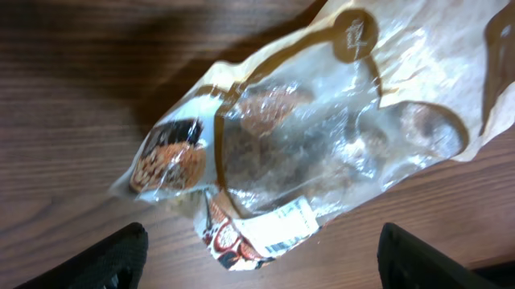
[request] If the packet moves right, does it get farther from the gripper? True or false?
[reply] True.
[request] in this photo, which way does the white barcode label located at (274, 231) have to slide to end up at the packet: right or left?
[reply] Right.
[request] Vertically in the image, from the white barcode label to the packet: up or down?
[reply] Up.
